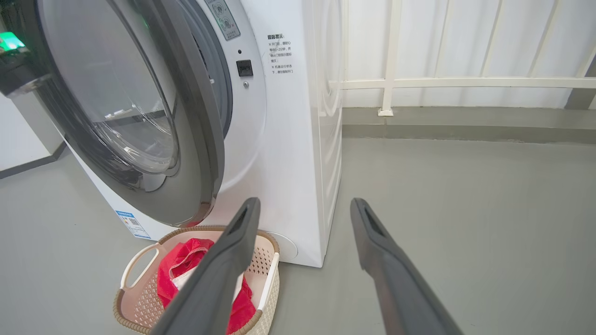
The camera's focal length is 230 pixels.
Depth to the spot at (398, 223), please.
24.8 in
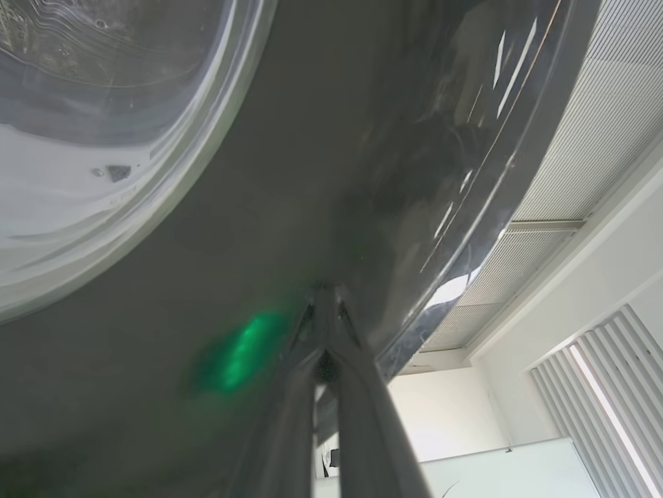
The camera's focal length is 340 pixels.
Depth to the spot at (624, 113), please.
49.9 in
